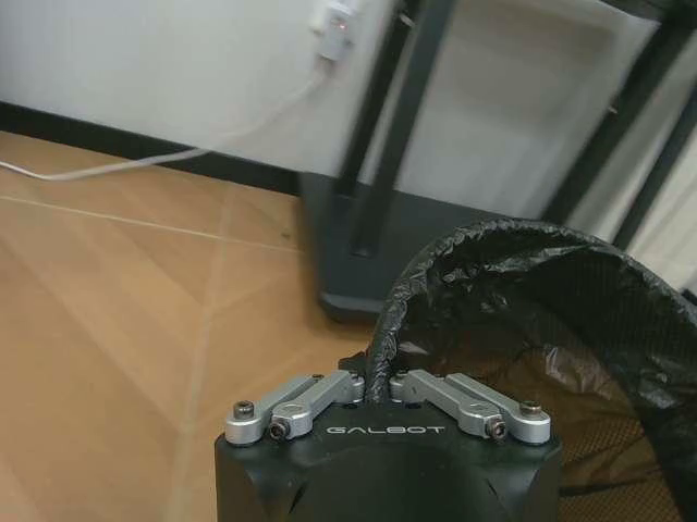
### depth of the spot at (x=47, y=65)
No need to be exact.
79 cm

### Guess how far the spot at (x=609, y=227) is from the lens. No need to be exact.
100 cm

### Depth to the spot at (x=64, y=495), please. No need to be exact.
39 cm

### With the spot at (x=166, y=197) as zero, what's the depth of the spot at (x=442, y=177)? No need to be exact.
20 cm

### Quick one: depth of the spot at (x=155, y=350)? No need to be exact.
55 cm

